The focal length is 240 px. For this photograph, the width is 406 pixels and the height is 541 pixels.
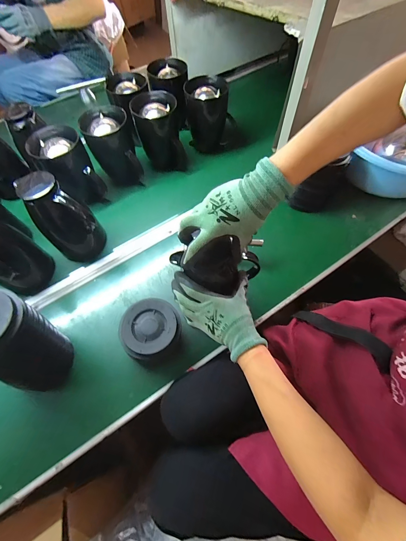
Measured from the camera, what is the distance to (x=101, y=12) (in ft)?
3.132

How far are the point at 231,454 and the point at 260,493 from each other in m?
0.066

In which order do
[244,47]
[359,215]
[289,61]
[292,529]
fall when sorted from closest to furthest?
1. [292,529]
2. [359,215]
3. [244,47]
4. [289,61]

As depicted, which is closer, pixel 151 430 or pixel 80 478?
pixel 80 478

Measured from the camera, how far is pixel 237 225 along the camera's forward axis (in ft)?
1.079

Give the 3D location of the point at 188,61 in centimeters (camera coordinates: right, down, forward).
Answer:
(-5.3, -79.1, 92.4)

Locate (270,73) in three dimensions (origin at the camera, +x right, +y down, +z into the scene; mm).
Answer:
(308, -904, 1118)

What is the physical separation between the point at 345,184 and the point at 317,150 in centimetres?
52.5

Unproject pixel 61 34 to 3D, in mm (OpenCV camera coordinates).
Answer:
(-587, -979, 1012)

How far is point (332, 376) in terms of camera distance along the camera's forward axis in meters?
0.408

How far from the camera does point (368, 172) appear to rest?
2.084ft

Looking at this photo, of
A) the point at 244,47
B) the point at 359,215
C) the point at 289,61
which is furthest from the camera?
the point at 289,61

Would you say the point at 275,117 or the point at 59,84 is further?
the point at 275,117

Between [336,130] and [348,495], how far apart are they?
39.6 centimetres

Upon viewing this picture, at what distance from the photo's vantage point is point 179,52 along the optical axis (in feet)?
2.910

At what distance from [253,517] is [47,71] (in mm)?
1556

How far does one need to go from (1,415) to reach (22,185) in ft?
1.791

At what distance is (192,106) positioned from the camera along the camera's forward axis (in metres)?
0.762

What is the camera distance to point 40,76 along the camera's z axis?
1.006 meters

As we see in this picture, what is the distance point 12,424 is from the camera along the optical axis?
0.569 meters

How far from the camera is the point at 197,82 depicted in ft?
2.425

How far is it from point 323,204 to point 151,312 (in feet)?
1.877
